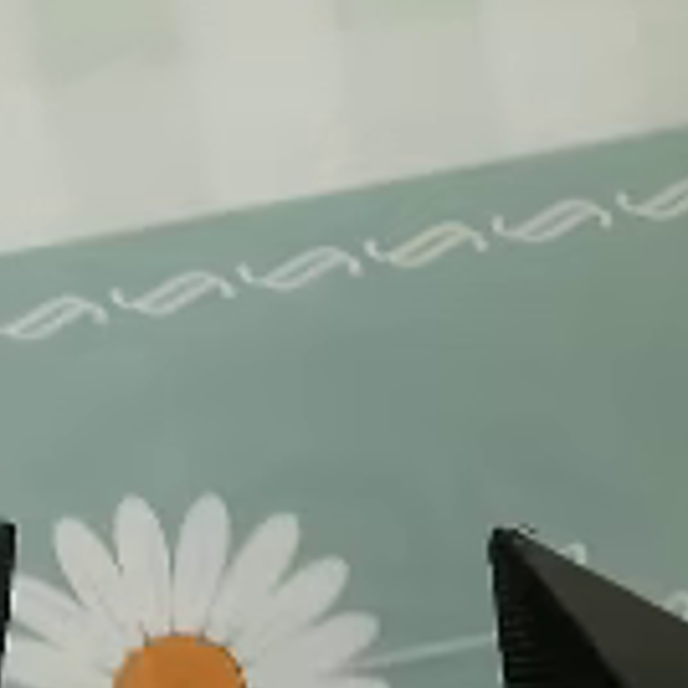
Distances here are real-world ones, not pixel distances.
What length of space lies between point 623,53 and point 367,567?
0.155m

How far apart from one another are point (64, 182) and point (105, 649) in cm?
13.0

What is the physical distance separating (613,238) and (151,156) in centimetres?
12.6

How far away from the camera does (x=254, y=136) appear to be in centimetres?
32.2

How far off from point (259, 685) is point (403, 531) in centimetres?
6.1

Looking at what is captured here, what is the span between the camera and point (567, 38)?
12.91 inches

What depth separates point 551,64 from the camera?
0.329 metres

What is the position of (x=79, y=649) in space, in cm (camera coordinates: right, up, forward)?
(-7.4, -8.6, 34.0)

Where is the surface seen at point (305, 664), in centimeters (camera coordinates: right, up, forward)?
(-1.1, -9.2, 34.9)

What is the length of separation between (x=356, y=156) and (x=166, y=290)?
61 millimetres

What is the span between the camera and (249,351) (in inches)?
13.06

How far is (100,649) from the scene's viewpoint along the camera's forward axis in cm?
34.1

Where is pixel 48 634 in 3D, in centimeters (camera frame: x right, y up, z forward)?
(-8.2, -8.1, 33.8)

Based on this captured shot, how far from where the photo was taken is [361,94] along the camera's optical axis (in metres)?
0.323

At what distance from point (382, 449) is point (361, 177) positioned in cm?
7.5

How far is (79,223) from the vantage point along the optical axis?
32.1 cm

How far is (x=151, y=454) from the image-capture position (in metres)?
0.333

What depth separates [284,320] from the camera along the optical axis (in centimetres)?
33.1
